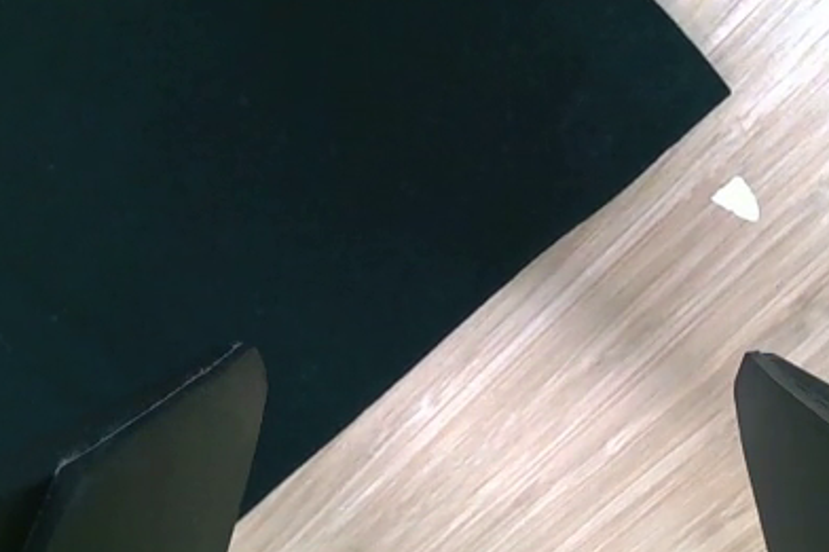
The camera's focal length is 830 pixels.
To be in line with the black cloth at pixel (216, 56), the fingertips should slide 0.074 metres to the left.
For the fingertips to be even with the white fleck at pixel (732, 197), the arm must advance 0.077 metres.
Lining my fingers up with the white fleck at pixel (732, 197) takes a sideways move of 0.063 metres to the right.
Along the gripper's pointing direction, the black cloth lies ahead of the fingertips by 0.100 metres.
